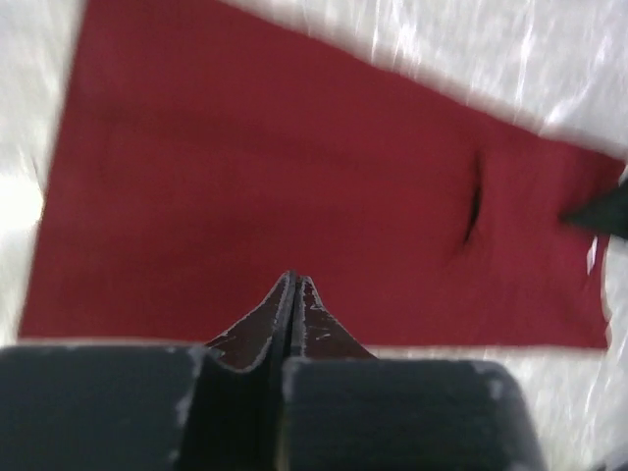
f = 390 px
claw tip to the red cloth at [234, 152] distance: 0.17 m.
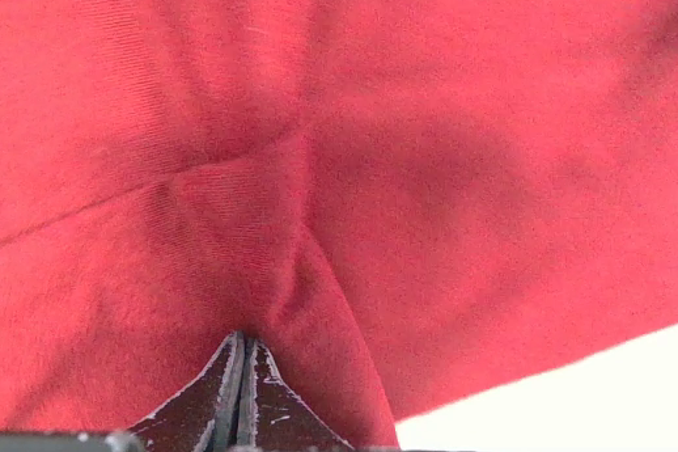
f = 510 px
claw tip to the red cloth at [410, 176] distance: 0.07 m.
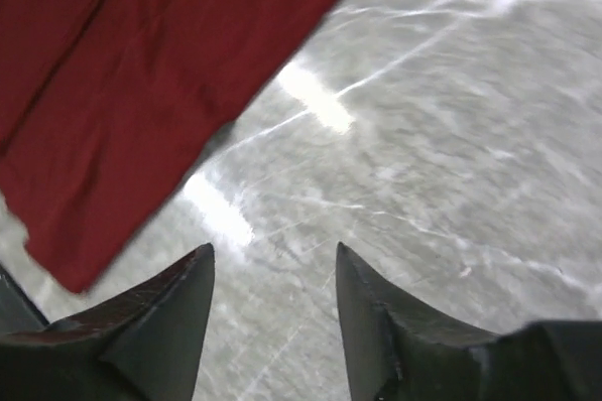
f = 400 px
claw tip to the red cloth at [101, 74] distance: 0.28 m.
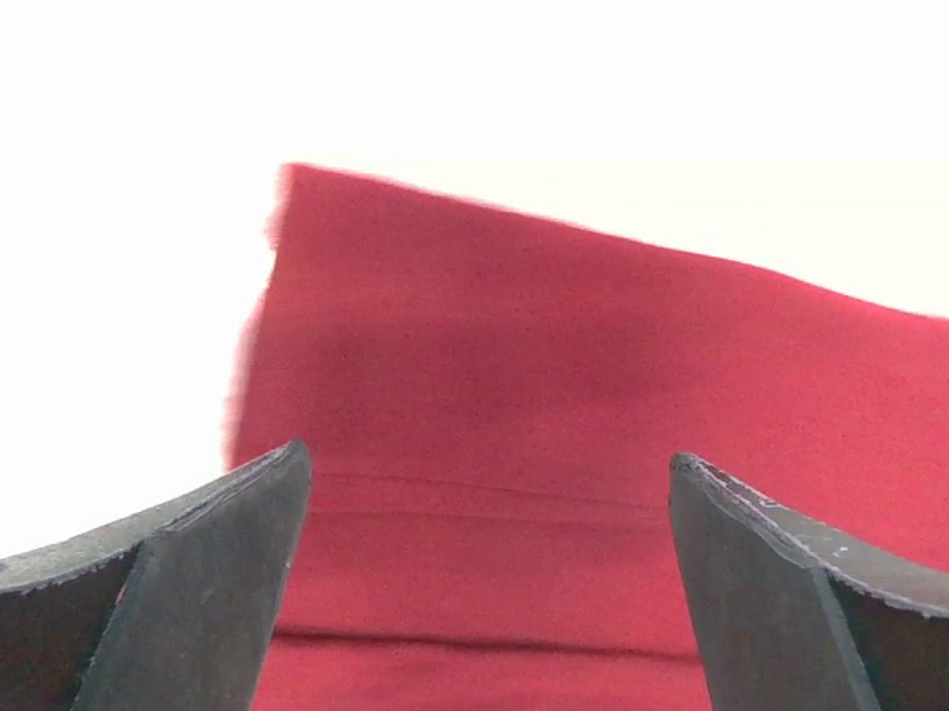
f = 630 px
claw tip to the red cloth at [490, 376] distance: 0.06 m.
